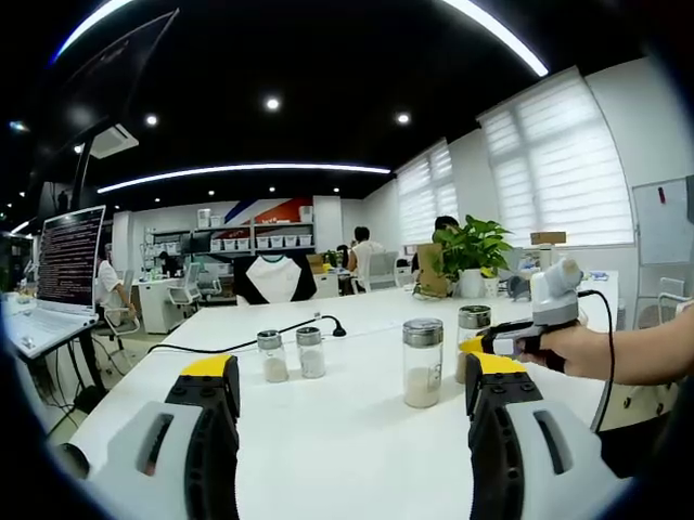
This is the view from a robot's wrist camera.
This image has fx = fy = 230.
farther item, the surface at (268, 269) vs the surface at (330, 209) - the surface at (330, 209)
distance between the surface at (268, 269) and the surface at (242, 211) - 432cm
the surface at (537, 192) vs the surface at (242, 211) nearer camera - the surface at (537, 192)
